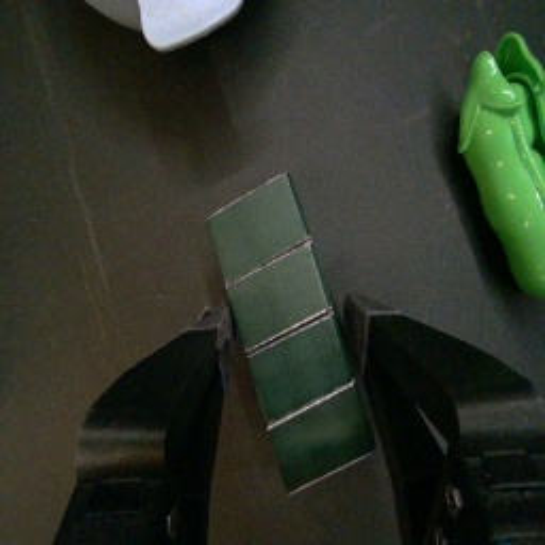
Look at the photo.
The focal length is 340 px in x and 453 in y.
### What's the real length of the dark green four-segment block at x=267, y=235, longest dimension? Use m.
close to 0.03 m

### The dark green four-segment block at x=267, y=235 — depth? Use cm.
Estimated at 13 cm.

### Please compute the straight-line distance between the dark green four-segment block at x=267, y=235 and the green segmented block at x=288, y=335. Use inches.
Around 1 in, point to point.

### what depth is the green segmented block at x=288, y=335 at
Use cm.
The camera is 12 cm from the green segmented block at x=288, y=335.

